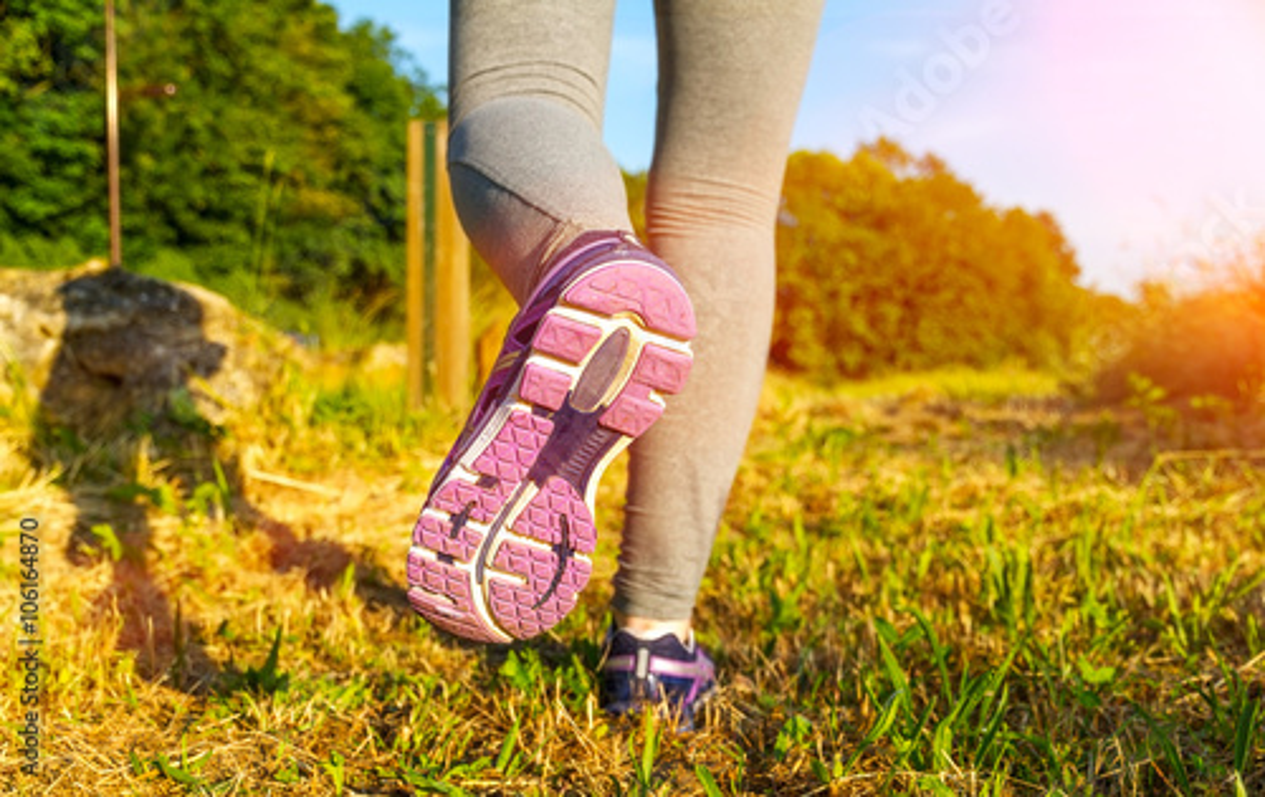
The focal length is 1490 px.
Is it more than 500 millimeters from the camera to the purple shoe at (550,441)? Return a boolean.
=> True
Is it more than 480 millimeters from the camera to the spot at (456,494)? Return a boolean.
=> True
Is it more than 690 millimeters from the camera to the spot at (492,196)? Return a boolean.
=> True
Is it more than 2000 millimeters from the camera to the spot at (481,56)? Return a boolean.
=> False
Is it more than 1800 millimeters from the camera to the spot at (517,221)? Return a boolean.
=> False
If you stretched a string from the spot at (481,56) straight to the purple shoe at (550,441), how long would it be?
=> 24 centimeters.
